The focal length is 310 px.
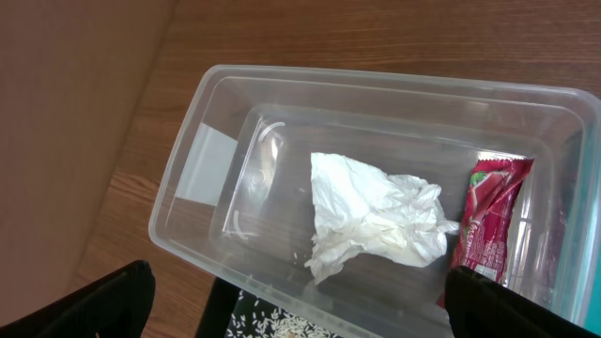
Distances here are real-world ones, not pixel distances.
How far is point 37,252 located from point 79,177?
11.7 cm

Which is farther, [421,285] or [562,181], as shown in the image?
[421,285]

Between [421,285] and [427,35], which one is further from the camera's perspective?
[427,35]

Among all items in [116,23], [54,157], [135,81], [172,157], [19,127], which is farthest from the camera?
[135,81]

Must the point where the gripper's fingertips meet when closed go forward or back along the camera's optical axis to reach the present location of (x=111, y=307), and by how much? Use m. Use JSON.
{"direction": "back", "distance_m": 0.021}

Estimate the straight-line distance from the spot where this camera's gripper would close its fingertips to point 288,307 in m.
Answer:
0.138

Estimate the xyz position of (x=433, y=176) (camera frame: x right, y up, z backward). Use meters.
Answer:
(0.126, -0.006, -0.291)

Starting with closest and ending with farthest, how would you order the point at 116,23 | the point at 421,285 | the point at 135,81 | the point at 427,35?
1. the point at 421,285
2. the point at 427,35
3. the point at 116,23
4. the point at 135,81

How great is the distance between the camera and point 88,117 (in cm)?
46.1

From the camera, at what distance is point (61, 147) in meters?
0.438

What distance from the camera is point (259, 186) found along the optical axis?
36.8cm

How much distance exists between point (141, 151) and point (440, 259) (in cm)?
45.1

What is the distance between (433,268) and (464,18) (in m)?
0.262

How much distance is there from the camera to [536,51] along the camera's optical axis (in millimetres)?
287

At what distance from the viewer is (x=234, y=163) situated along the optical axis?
36.9cm

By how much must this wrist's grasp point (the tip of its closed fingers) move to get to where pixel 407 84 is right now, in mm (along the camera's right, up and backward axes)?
(79, 98, -130)

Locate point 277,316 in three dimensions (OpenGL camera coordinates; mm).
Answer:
(-25, -155, -321)

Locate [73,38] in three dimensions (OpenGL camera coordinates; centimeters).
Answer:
(-32.3, 18.7, -42.8)

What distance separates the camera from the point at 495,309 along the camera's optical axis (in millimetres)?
73

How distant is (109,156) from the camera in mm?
497

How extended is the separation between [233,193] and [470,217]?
0.253 meters

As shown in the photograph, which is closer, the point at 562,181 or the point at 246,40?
the point at 562,181

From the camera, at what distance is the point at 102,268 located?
458 millimetres

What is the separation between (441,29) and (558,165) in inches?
7.21

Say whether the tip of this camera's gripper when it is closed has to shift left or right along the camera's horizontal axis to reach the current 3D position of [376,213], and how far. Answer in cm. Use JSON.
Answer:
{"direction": "right", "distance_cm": 6.7}

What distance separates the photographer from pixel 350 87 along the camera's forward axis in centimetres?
25.4

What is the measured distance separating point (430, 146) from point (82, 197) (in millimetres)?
505
